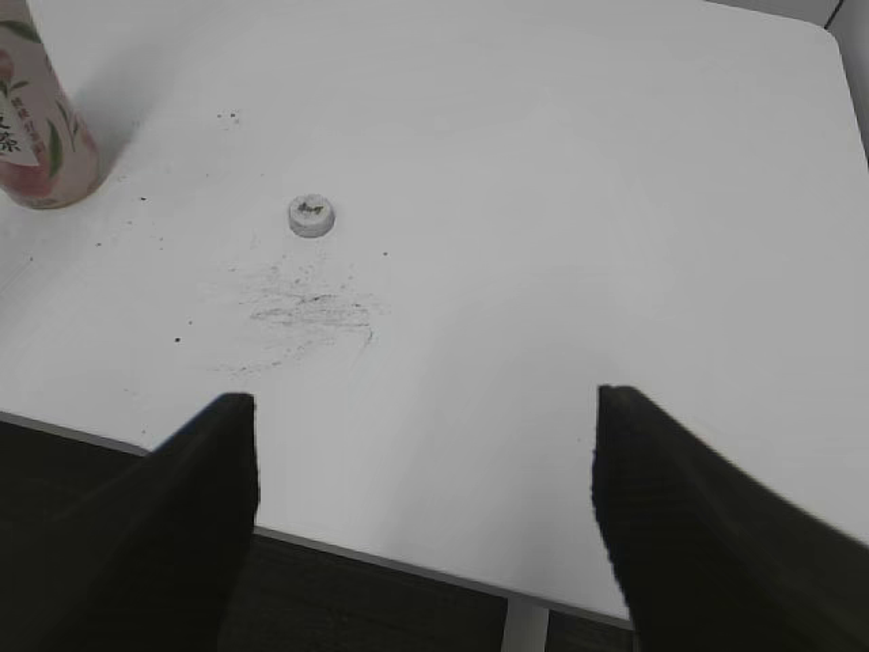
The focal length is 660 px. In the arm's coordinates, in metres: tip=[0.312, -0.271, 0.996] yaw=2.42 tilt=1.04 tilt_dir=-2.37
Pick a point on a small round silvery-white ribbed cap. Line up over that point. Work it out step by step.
Small round silvery-white ribbed cap: pixel (312, 213)
Spot straight below the gripper: (359, 642)
Error right in the picture ≈ -0.045 m
Error up in the picture ≈ 0.255 m
Picture right, in the arm's axes = (cos(yaw), sin(yaw)) = (cos(2.42), sin(2.42)) = (-0.751, 0.661)
Picture up, in the arm's axes = (-sin(yaw), cos(yaw)) = (-0.661, -0.751)
Move = error right · picture right + error up · picture up = -0.045 · (-0.751, 0.661) + 0.255 · (-0.661, -0.751) = (-0.135, -0.221) m
Target = tip + move = (0.312, -0.271) + (-0.135, -0.221) = (0.177, -0.492) m
Distance to move = √((-0.135)² + (-0.221)²) = 0.259 m
Lined up before moving (within 0.02 m)? 0.259 ≥ 0.02, so no
